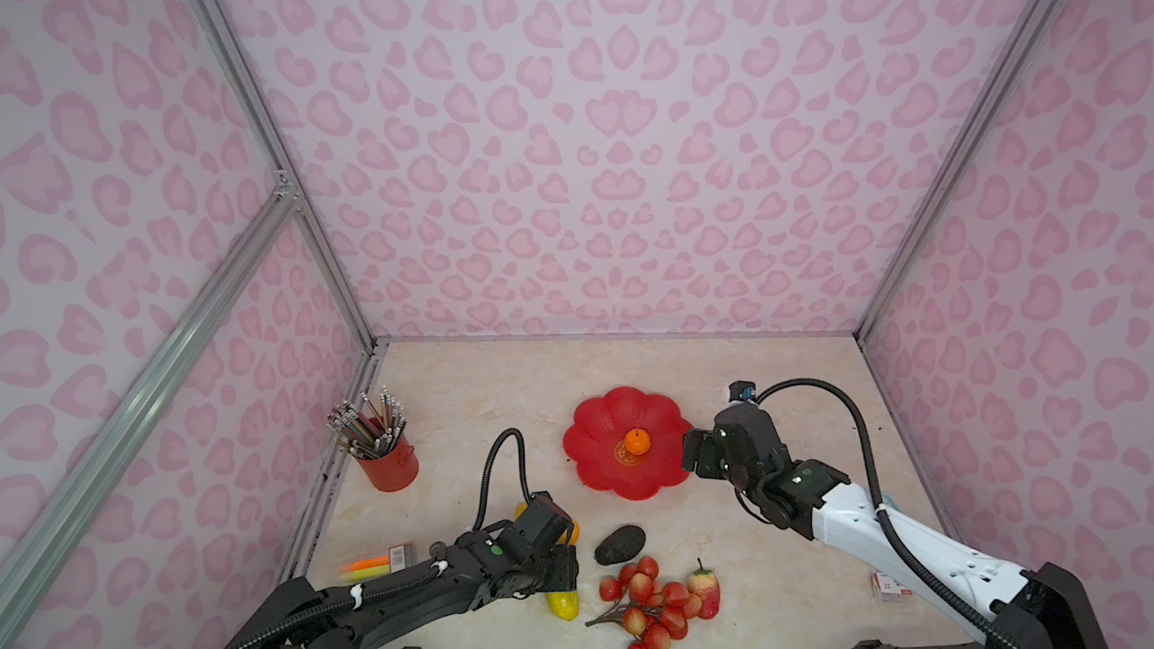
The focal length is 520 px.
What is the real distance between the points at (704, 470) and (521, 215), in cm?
61.4
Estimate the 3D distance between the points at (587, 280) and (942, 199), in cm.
69.5
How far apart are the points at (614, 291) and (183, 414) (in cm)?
80.7
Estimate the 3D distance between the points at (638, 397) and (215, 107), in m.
0.850
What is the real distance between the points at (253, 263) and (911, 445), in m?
1.271
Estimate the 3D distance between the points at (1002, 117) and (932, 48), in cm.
16.8
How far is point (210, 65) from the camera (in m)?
0.770
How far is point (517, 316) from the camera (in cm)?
122.4
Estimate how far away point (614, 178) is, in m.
0.973
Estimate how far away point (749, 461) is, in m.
0.645
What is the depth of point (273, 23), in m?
0.779
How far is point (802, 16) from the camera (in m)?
0.789
